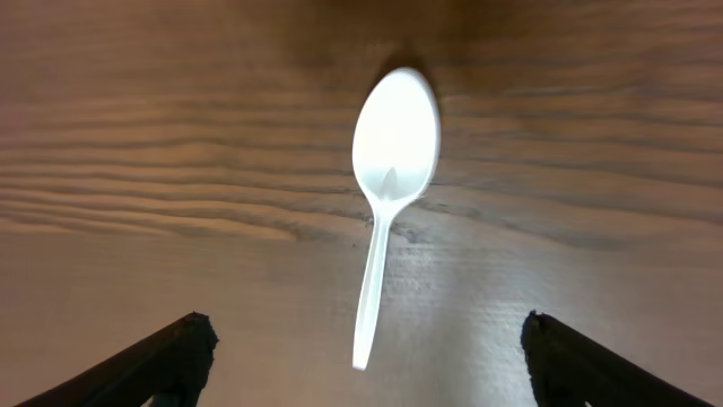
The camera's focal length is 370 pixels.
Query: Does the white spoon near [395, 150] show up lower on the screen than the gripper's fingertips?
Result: No.
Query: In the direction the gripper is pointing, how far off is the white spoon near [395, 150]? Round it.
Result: Estimated 8 cm.
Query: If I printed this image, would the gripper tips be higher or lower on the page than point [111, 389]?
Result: The gripper tips are higher in the image.
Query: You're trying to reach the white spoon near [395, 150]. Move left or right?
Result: Hmm, right.
